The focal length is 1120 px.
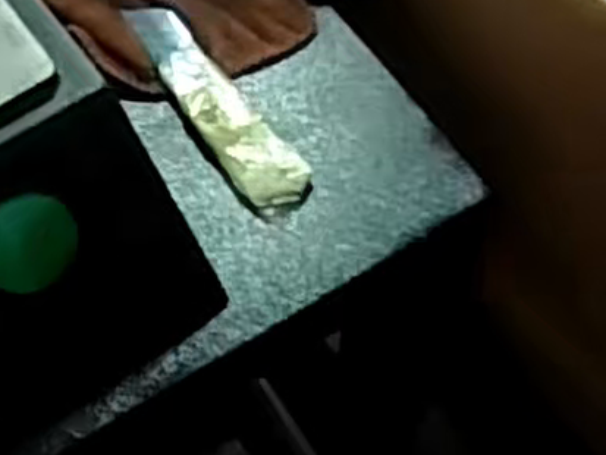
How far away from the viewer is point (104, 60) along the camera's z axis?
0.44 m

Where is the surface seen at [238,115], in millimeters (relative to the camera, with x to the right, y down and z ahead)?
(-25, -43, 430)

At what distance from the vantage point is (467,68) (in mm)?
463

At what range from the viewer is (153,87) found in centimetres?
44.0

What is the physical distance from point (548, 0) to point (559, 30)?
0.01 metres

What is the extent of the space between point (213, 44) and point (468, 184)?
0.12 metres

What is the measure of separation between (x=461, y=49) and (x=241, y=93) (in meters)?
0.09

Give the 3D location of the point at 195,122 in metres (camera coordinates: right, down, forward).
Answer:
(-0.041, -0.040, 0.426)

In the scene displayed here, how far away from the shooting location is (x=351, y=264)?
40.8 centimetres

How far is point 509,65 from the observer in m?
0.44

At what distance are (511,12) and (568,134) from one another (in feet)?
0.17

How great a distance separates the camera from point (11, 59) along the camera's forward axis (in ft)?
1.10

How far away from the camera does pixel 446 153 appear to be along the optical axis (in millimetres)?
429

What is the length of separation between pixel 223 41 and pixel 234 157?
5.6 cm

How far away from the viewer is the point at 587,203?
450 millimetres

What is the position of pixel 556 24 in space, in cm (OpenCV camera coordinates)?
(9.2, -7.4, 41.6)

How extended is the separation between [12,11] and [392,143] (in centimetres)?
15.4

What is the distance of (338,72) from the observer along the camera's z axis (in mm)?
446
